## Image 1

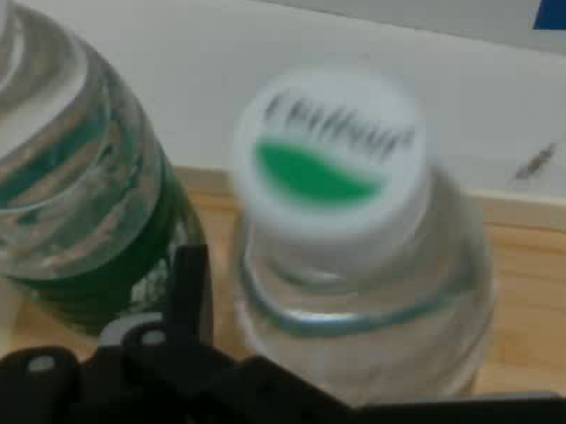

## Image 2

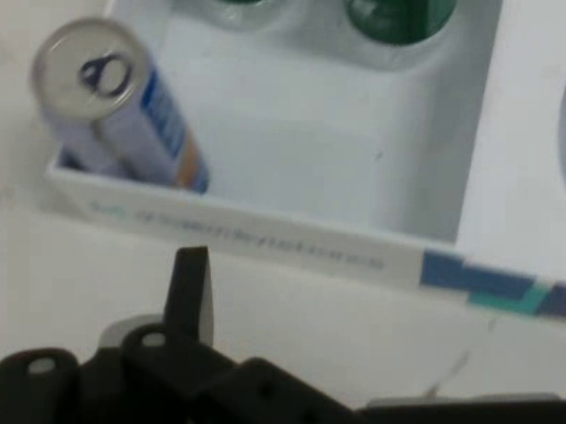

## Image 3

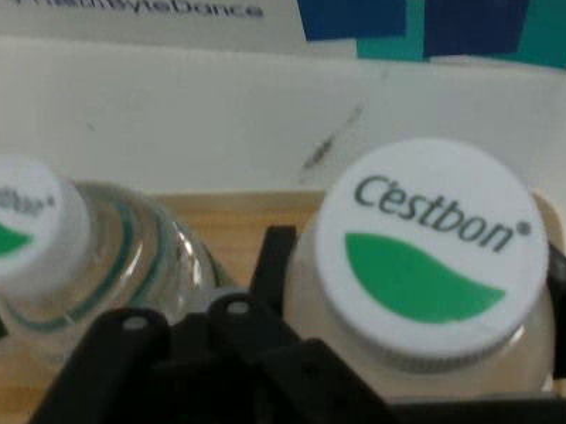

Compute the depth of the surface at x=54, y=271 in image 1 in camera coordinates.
That's 22.3 cm.

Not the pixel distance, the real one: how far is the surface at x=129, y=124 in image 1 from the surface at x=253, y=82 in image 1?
It comes to 15.7 cm.

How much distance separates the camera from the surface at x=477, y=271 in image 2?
Roughly 38.3 cm from the viewpoint.

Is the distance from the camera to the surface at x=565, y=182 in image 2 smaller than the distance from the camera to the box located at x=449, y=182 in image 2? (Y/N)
Y

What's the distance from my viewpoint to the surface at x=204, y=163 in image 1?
Approximately 35.1 cm.

